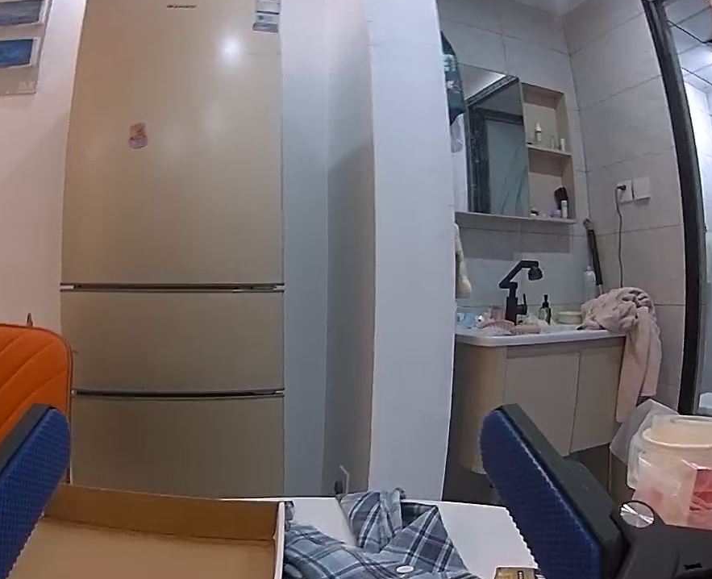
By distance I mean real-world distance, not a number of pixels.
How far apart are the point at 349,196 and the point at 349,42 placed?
19.86 inches

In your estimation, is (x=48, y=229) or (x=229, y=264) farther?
(x=48, y=229)

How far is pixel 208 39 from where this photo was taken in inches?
42.10

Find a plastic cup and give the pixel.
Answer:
(689,470)

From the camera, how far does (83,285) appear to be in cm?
98.2

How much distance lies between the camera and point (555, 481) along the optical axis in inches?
3.26

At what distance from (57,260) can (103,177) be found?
1.927 feet

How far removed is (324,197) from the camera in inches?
66.79

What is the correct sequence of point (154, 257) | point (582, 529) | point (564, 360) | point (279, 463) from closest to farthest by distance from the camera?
point (582, 529), point (154, 257), point (279, 463), point (564, 360)

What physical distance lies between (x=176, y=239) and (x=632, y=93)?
1.88 meters

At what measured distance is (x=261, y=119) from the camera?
1.11 m

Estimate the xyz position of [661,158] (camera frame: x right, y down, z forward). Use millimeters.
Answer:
(1238, -487, 1651)

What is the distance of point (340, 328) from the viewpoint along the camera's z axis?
5.106ft

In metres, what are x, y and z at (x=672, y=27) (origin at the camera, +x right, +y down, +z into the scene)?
(1.400, -1.051, 1.569)

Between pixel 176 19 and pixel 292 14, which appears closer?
pixel 176 19

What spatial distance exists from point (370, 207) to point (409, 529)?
101.0cm

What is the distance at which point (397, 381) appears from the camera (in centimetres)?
129.7

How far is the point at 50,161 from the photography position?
1.38 m
